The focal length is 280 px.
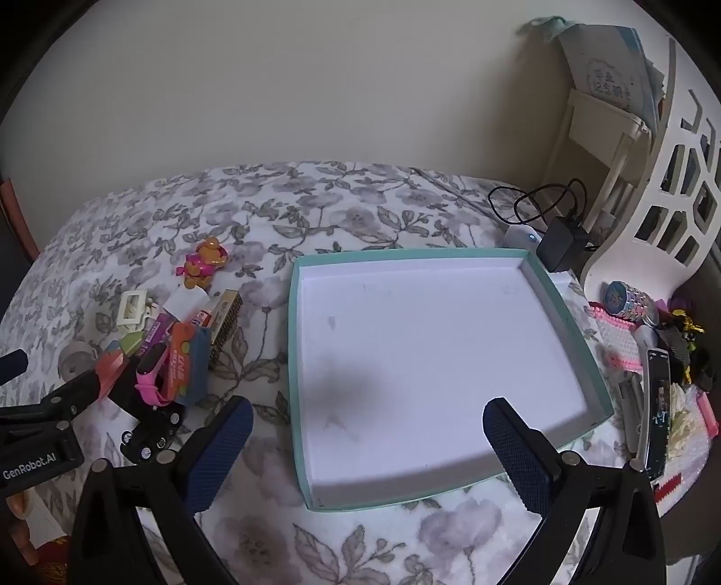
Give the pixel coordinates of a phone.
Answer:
(658, 412)

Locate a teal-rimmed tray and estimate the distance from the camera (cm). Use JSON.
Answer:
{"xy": [562, 312], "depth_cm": 26.5}

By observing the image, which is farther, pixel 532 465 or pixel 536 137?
pixel 536 137

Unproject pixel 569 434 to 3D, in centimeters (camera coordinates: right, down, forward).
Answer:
(20.0, 11.6, 20.0)

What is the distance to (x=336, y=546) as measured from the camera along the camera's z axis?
0.151m

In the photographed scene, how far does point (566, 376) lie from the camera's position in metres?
0.237

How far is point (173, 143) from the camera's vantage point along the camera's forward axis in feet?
1.444

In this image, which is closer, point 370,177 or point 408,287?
point 408,287

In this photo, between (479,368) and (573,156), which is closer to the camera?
(479,368)

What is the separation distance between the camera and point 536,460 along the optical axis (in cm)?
6.3

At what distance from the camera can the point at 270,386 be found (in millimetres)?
226

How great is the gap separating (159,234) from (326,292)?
324 mm

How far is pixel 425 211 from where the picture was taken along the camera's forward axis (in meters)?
0.391

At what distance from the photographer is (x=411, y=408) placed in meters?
0.219

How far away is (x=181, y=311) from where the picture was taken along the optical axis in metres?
0.237

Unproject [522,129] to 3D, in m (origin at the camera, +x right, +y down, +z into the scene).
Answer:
(0.336, -0.402, 0.421)

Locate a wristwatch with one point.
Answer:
[631, 304]

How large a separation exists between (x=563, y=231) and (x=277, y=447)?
0.370 m

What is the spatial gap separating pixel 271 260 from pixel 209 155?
0.418 meters

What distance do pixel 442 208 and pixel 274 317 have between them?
0.997 ft
